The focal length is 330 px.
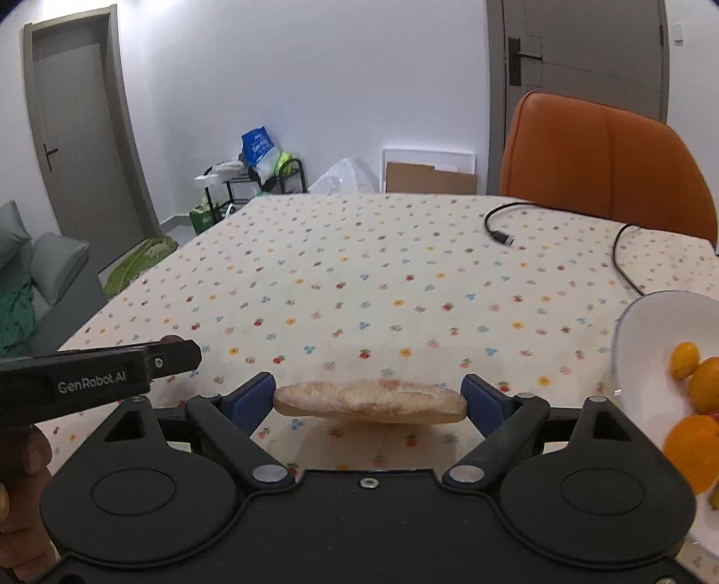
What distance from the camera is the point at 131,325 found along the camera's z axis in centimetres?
24.8

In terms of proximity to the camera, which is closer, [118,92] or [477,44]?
[477,44]

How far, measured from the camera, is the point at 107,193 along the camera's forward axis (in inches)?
71.68

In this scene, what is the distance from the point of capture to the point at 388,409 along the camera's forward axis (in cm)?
11.9

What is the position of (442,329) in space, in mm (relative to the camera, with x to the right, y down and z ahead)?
(49, 21, 220)

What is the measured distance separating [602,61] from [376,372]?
1.603 m

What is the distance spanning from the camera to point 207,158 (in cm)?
191.1

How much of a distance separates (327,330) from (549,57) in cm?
151.3

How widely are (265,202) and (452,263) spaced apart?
303mm

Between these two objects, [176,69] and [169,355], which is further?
[176,69]

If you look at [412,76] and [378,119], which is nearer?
[412,76]

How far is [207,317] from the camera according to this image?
0.250 meters

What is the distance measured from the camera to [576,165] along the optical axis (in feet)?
1.368

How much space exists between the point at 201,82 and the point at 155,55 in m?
0.582

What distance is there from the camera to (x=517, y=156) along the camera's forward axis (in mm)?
394

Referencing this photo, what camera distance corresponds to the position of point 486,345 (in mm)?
203

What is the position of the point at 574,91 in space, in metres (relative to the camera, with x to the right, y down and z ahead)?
(0.882, -0.886, 1.036)
